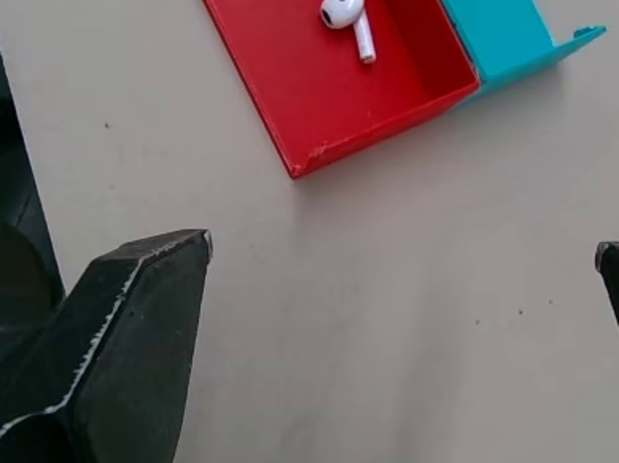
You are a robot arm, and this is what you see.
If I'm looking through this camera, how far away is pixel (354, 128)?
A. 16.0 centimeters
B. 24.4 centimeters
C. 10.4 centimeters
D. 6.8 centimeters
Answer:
B.
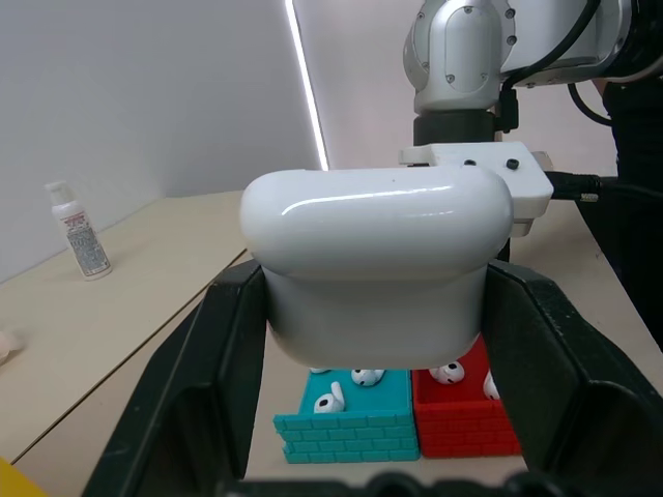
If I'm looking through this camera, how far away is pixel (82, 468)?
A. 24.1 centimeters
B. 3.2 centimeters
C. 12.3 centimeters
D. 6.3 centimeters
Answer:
A.
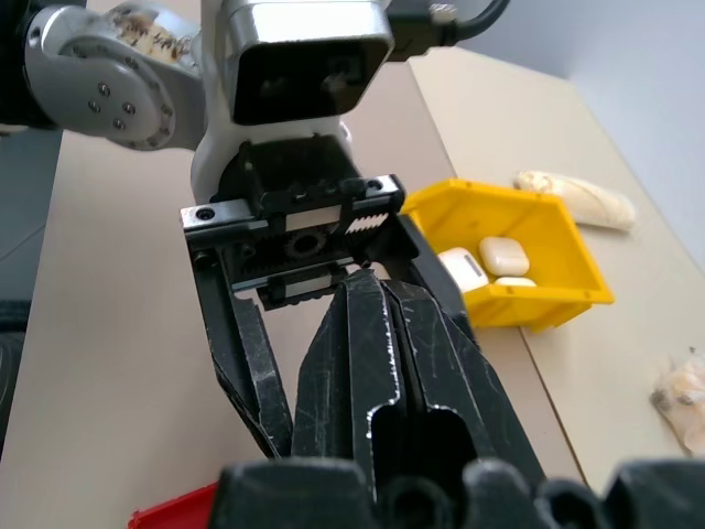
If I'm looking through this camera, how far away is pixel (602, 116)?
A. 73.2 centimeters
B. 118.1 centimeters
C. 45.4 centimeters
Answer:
A.
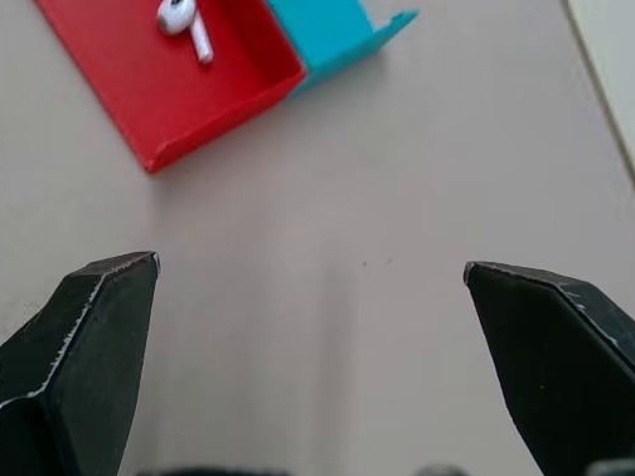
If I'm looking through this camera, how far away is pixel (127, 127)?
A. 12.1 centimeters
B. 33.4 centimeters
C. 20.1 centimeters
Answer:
C.
